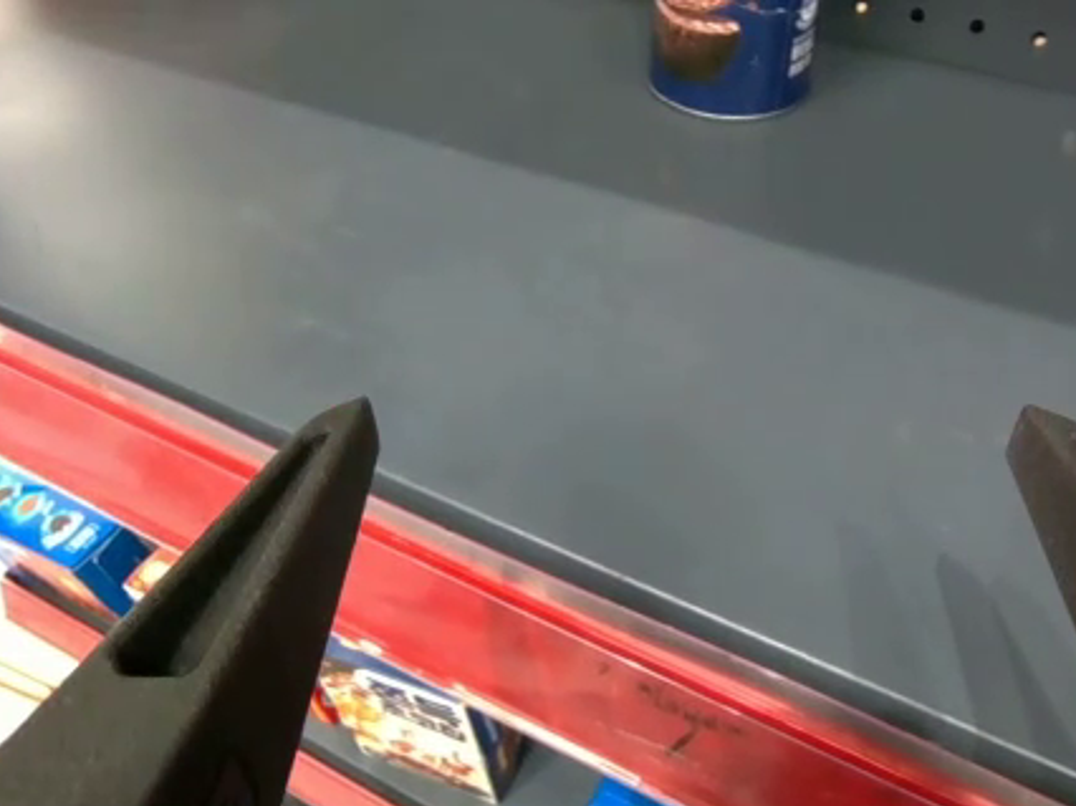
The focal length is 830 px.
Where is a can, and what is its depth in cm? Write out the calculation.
Pixel: (731, 46)
Edge pixels: (652, 59), (812, 59)
Apparent size = 812 - 652 = 160 px
True size ≈ 6.0 cm
Depth = focal length · true size / apparent size = 830 · 6.0 / 160 = 31.1 cm
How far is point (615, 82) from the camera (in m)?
0.330
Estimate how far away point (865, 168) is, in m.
0.295
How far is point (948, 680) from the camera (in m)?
0.183
